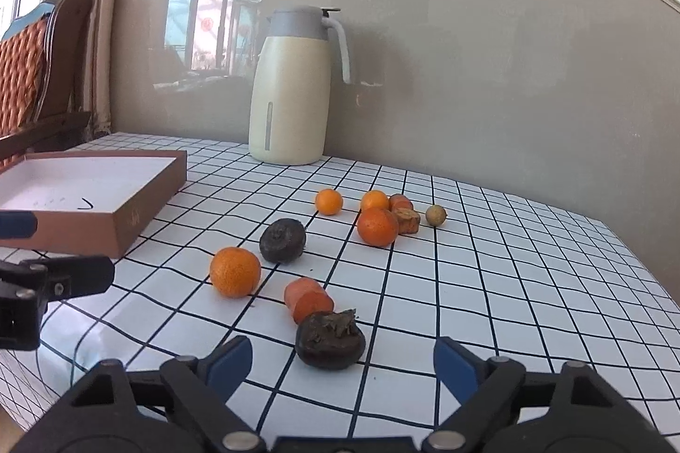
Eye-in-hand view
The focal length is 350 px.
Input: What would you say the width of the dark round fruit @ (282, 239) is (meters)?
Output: 0.041
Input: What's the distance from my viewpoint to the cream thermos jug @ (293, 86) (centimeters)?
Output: 49.7
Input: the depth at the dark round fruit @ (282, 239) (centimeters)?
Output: 30.0
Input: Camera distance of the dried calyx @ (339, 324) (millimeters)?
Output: 211
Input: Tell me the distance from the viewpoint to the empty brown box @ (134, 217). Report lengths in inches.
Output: 11.7
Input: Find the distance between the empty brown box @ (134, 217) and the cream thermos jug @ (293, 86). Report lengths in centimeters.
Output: 32.9
